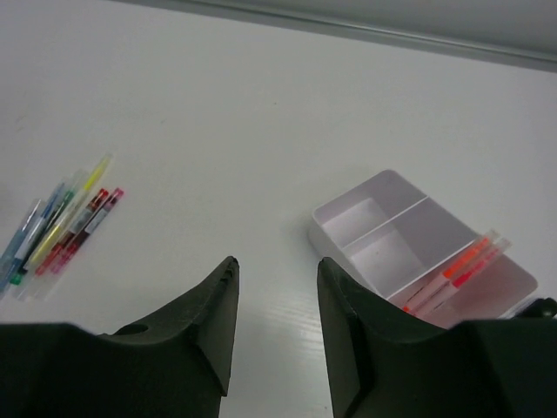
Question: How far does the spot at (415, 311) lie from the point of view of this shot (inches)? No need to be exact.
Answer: 12 inches

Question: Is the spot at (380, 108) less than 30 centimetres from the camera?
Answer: no

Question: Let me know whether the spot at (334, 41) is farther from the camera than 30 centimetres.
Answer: yes

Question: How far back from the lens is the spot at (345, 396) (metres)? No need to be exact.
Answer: 0.09 metres

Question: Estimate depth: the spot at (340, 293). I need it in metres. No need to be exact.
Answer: 0.10 metres

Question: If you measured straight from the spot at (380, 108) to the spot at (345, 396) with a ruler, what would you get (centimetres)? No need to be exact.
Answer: 41 centimetres

